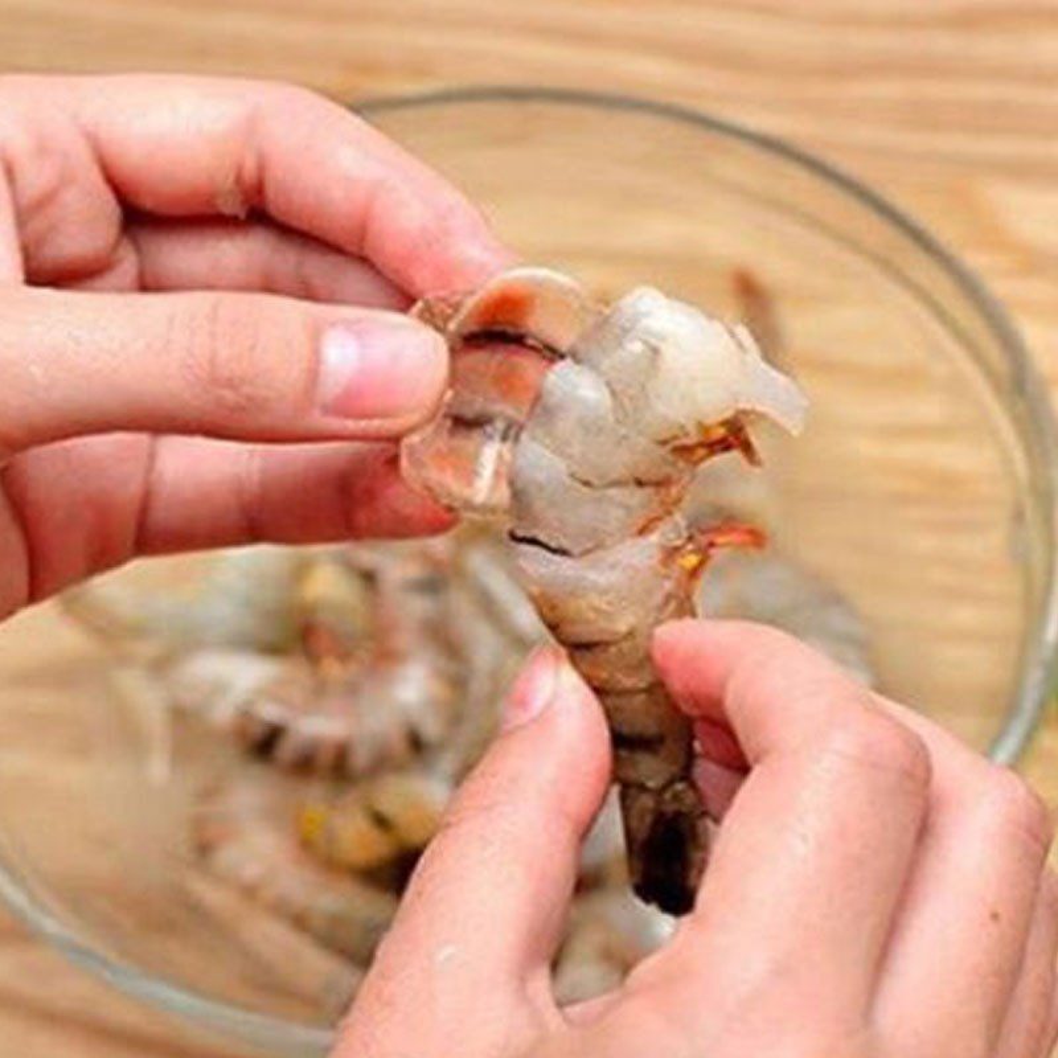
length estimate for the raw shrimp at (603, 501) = 9 cm
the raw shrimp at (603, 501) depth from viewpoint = 54 cm
